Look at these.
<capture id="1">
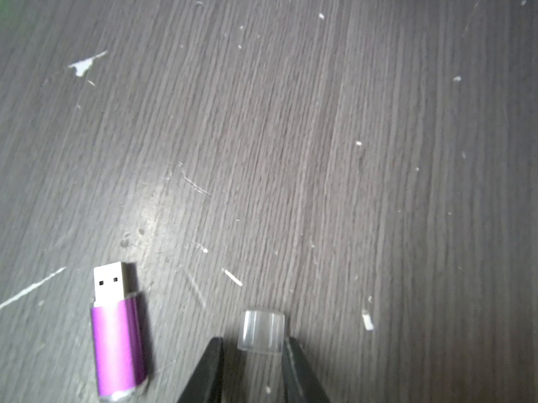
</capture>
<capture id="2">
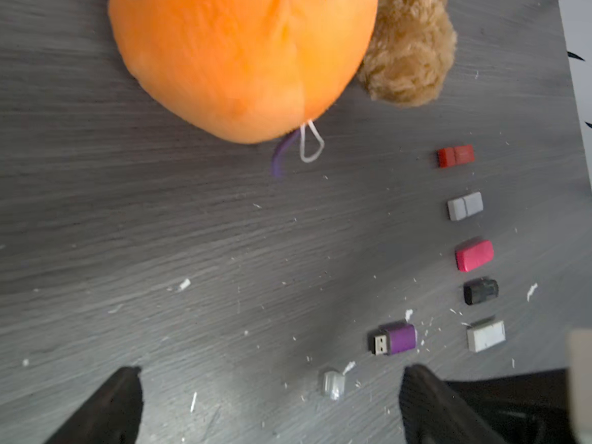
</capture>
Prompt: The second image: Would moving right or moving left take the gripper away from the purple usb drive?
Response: Left.

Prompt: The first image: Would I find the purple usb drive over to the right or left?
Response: Left.

